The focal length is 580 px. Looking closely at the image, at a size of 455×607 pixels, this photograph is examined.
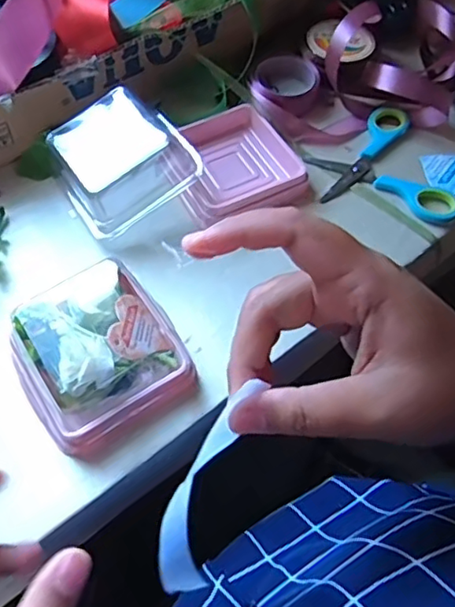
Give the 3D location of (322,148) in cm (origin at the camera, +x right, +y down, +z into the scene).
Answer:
(7.7, -12.7, 47.1)

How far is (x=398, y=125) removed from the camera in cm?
48.9

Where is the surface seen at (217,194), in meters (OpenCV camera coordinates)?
(-0.008, -0.084, 0.440)

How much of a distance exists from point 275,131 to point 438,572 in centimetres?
31.3

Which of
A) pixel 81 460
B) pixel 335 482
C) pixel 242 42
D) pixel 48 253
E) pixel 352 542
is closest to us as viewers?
pixel 352 542

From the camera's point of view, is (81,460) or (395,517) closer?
(395,517)

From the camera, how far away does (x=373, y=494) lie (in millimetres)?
361

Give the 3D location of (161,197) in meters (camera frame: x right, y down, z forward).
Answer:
(-0.048, -0.078, 0.418)

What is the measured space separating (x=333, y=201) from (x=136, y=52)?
0.631 ft

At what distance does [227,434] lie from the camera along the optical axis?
0.797ft

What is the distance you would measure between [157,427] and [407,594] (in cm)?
16.2

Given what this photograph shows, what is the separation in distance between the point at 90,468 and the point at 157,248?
15.7cm

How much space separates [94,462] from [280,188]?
23.2 centimetres

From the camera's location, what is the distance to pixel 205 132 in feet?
1.53

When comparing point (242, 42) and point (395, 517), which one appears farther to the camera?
point (242, 42)

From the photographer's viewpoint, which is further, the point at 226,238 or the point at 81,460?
the point at 81,460

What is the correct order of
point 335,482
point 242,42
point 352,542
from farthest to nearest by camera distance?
1. point 242,42
2. point 335,482
3. point 352,542

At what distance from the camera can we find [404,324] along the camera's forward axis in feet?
0.76

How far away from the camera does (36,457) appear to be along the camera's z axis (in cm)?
35.5

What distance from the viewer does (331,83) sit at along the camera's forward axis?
1.575 feet

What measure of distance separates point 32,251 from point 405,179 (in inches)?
11.60

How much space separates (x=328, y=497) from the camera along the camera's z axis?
0.37 meters

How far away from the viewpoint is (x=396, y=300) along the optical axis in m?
0.23
